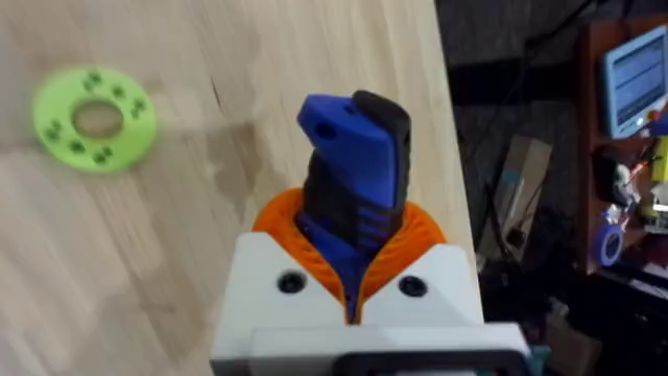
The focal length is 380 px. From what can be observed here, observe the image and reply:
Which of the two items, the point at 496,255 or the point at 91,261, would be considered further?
the point at 496,255

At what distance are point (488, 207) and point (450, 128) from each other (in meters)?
1.667

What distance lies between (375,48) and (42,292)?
431 mm

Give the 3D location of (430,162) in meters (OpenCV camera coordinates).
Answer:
(0.136, -0.030, 0.563)

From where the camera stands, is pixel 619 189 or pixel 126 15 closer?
pixel 126 15

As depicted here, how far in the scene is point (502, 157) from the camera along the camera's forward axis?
2068 millimetres

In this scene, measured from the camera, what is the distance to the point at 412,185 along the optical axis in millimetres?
549

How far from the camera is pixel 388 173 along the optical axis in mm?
148

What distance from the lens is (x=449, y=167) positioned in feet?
1.923

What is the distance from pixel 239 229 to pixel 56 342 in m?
0.189

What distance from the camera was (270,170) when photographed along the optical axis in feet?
1.409

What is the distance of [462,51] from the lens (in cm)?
174.3

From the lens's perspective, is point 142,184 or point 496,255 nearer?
point 142,184

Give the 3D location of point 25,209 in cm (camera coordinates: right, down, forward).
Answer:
(-26.1, 2.2, 31.7)

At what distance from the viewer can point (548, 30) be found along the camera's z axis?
2053 mm

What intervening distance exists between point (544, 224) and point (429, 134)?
218.3cm

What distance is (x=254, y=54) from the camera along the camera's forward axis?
1.314ft
